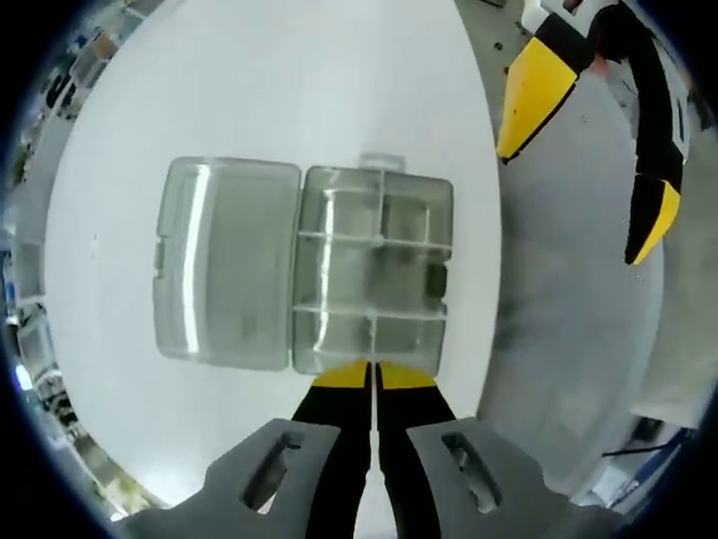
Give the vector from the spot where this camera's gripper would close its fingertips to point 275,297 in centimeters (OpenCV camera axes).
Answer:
(-7.1, -2.1, 5.3)

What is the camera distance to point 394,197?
0.21 meters

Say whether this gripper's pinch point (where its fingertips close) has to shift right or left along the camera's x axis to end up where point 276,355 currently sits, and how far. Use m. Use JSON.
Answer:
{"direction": "left", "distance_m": 0.071}

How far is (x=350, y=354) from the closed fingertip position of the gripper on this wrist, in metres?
0.10

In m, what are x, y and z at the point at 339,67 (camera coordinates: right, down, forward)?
(-0.036, -0.237, 0.222)

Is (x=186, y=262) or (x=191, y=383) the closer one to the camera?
(x=186, y=262)

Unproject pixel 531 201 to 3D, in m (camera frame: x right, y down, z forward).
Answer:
(0.192, -0.069, 0.227)

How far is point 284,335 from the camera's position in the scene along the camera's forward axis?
17.6 cm

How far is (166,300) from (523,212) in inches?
14.83

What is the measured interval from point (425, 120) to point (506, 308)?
246 millimetres

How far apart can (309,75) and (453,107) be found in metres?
0.18

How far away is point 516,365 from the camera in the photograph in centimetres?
23.1

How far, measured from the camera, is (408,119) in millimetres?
226

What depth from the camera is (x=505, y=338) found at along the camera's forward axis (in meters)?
0.26

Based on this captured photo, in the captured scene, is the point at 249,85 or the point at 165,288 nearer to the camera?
the point at 165,288

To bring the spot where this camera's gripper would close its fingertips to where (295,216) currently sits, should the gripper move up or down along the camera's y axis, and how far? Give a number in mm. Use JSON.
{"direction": "up", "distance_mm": 84}

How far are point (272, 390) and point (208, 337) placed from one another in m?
0.10

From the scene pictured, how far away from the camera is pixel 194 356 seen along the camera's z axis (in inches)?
5.68

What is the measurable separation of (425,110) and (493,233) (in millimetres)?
156

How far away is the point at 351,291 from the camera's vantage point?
0.708ft

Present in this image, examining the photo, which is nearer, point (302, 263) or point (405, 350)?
point (302, 263)

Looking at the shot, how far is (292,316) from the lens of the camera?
0.16 meters

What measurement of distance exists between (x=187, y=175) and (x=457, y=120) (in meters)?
0.28

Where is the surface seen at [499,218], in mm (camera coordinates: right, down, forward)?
(143, -45, 229)

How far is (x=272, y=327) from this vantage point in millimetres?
175
